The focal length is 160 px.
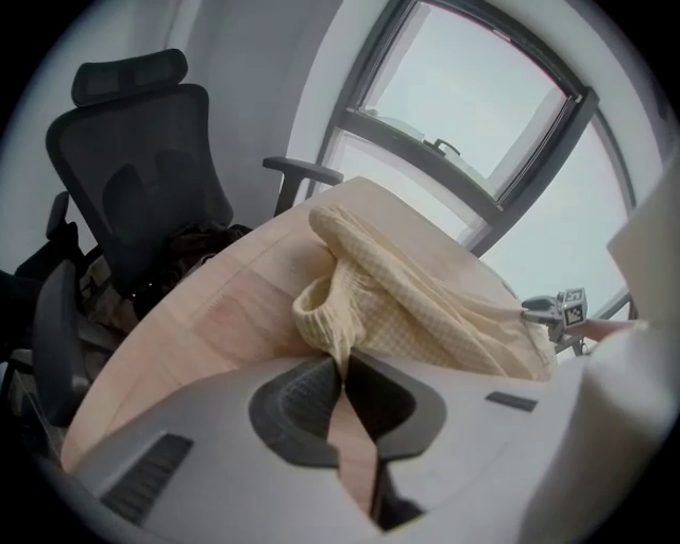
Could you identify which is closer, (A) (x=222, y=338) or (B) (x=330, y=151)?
(A) (x=222, y=338)

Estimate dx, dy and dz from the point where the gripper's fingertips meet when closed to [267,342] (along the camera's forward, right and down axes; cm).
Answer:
(0.2, -6.5, 0.3)

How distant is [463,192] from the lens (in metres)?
0.586

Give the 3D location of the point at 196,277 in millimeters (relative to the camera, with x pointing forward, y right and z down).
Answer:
(118, -133, 7)

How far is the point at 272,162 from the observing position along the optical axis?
1.273 feet

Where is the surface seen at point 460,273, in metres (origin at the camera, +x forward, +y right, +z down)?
(0.318, 0.275, 0.008)

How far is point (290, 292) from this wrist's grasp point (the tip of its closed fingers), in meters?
0.074

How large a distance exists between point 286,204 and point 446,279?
49.1 centimetres

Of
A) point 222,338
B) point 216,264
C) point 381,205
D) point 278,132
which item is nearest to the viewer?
point 222,338

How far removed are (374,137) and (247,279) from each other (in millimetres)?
808

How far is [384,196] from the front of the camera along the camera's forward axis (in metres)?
0.431

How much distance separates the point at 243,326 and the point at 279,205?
18.70 inches

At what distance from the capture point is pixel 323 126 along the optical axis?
1.873 feet

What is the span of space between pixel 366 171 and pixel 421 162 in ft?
0.911

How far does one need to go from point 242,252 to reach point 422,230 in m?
0.394

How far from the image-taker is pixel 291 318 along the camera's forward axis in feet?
0.432

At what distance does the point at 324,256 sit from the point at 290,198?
0.371 m

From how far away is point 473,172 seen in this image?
55.6 centimetres

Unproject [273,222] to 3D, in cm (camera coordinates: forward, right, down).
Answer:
(19.9, -8.9, -6.3)

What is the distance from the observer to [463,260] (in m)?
0.378

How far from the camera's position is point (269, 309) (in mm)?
129

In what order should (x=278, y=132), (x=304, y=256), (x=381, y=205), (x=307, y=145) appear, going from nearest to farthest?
1. (x=304, y=256)
2. (x=381, y=205)
3. (x=278, y=132)
4. (x=307, y=145)

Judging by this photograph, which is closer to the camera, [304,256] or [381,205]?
[304,256]

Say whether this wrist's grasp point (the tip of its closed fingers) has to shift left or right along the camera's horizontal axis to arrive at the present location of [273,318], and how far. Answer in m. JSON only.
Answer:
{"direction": "left", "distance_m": 0.064}

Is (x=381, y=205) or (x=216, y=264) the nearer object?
(x=216, y=264)

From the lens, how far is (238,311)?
117 millimetres
